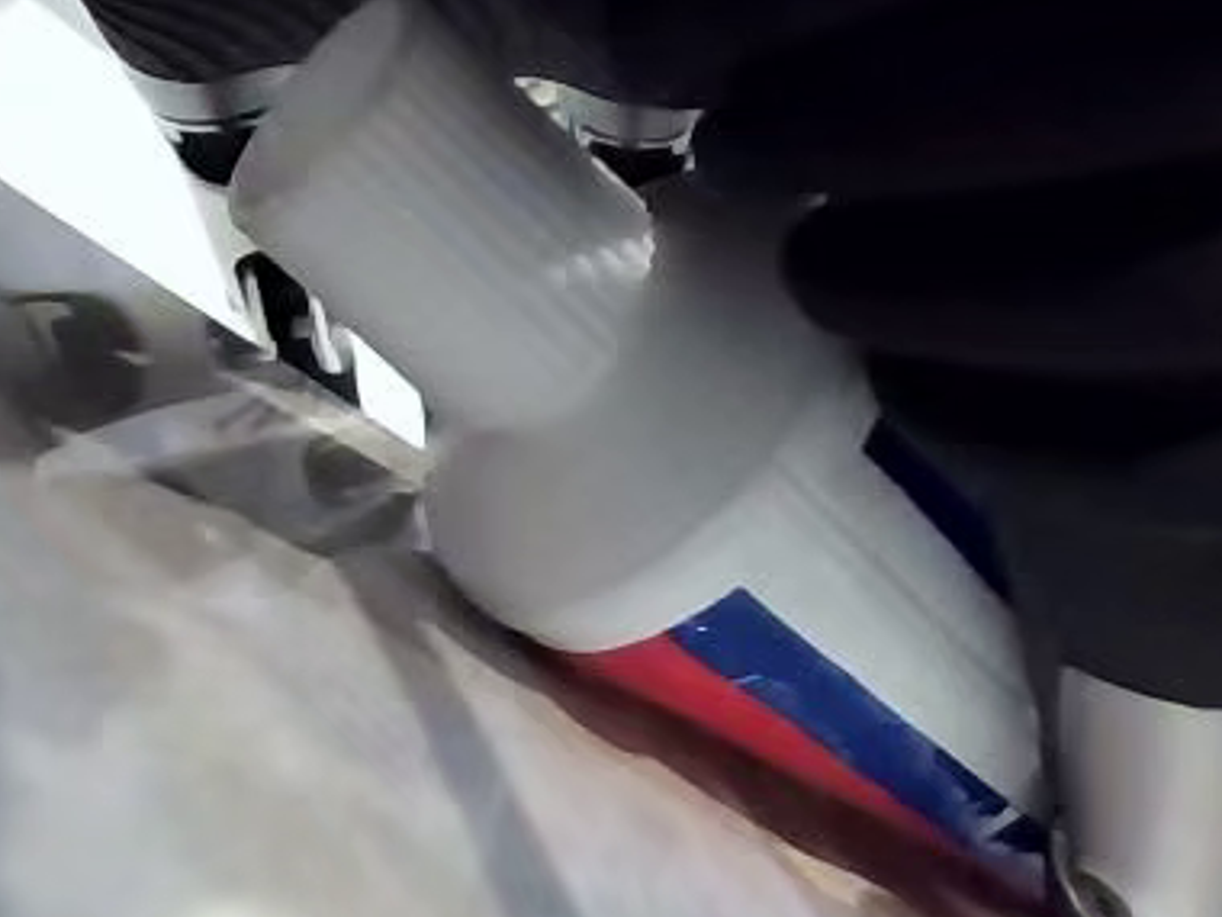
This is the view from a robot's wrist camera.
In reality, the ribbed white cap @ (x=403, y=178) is 2 centimeters wide.
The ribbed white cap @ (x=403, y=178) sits 7 centimeters from the camera.
